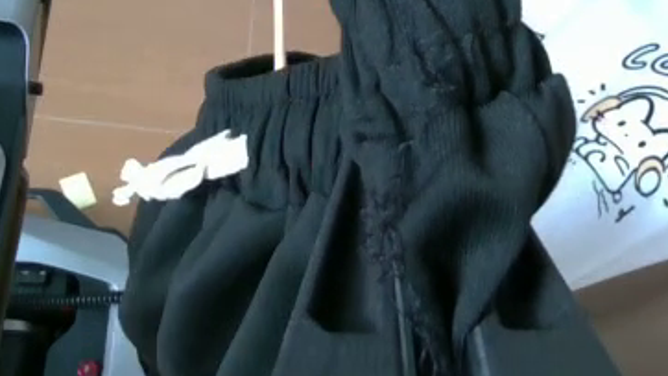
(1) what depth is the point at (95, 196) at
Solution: 50.6 in.
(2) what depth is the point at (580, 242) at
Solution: 31.4 in.
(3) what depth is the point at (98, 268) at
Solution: 37.6 in.
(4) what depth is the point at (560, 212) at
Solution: 34.0 in.
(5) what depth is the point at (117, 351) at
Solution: 36.0 in.
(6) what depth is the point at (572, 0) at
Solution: 23.5 in.
